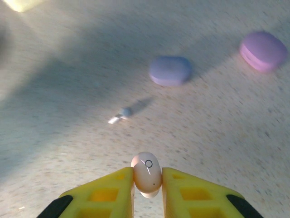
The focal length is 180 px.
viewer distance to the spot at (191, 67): 271 millimetres
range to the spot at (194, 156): 223 millimetres
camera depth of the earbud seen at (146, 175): 88 millimetres
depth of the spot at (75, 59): 325 millimetres
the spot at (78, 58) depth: 325 millimetres
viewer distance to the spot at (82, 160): 250 millimetres
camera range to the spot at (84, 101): 286 millimetres
